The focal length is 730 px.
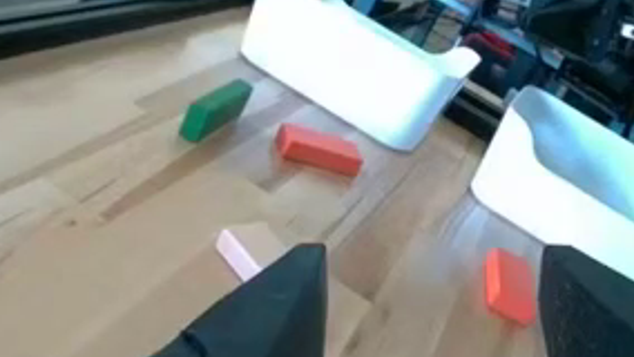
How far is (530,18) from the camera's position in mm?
595

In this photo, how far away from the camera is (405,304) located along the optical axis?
434mm

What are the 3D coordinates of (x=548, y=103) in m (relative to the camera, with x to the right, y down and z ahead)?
(0.225, -0.073, 0.684)

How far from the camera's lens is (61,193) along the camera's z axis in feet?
1.26

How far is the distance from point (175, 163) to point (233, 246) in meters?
0.09

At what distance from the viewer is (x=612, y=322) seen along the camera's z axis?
0.08 meters

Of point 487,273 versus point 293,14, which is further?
point 293,14

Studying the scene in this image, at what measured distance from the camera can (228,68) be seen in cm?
61.4

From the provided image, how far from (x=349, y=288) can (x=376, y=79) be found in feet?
0.76

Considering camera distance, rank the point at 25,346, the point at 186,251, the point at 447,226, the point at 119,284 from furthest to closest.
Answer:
the point at 447,226, the point at 186,251, the point at 119,284, the point at 25,346

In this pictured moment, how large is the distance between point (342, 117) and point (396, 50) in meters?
0.08

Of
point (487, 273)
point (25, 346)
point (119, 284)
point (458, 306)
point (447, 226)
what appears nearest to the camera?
point (25, 346)

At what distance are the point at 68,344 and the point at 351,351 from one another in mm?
141

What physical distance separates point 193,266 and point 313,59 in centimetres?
28.5

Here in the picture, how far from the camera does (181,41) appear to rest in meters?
0.62

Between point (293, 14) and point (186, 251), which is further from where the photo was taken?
point (293, 14)

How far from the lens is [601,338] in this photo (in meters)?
0.08

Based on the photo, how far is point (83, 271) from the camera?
1.137 ft

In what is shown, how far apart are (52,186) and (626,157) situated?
0.51 m

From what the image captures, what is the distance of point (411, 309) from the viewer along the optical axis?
17.13 inches

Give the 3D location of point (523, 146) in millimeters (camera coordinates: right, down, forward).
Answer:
(167, -26, 572)

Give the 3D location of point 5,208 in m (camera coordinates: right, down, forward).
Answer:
(-0.148, 0.014, 0.359)

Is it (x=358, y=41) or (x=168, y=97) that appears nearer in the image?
(x=168, y=97)
